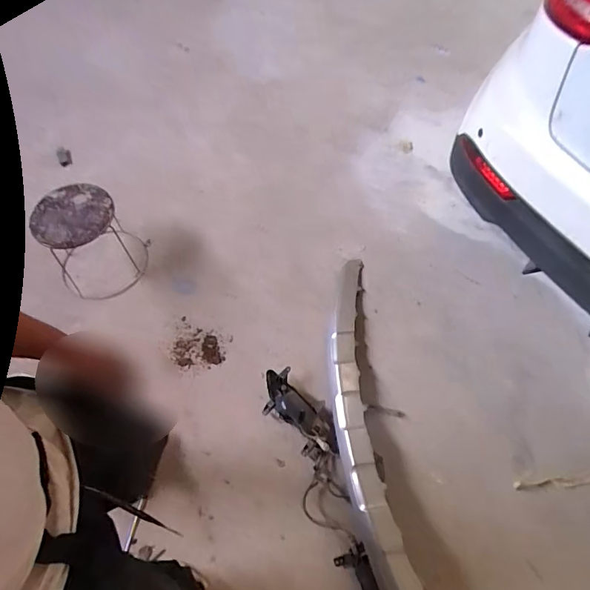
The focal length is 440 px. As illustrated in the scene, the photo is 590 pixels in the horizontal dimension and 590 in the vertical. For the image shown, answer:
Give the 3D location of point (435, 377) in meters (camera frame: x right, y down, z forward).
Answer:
(0.537, 0.316, 1.691)

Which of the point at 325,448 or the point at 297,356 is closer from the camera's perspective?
the point at 325,448

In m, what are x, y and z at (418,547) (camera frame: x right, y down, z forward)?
(0.352, 0.720, 1.262)

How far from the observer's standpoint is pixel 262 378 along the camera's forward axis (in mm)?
1567

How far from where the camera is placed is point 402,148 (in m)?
2.427

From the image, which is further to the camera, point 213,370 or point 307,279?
point 307,279

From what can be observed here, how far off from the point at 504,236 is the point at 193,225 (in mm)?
1391

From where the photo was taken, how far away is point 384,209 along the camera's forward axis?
211.6 centimetres

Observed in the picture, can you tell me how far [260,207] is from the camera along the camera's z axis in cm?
194.8

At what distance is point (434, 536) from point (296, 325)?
82.5 centimetres

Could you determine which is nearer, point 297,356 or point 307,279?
point 297,356

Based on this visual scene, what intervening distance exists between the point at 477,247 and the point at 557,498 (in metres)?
1.027

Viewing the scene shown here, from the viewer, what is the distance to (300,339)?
1677 mm

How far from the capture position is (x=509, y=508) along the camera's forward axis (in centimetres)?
130.0

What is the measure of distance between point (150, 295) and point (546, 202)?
4.681 feet

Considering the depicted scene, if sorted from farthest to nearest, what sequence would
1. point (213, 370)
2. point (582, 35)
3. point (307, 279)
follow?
point (307, 279), point (213, 370), point (582, 35)

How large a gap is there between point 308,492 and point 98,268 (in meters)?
1.226

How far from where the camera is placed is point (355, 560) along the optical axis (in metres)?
1.201

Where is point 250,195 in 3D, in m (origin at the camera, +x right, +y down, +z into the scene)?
(-0.206, -0.457, 2.029)

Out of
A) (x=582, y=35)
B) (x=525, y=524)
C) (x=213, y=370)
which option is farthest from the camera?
(x=213, y=370)

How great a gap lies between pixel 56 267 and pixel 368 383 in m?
1.257

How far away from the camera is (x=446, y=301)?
5.879 ft

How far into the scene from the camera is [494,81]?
4.783 feet
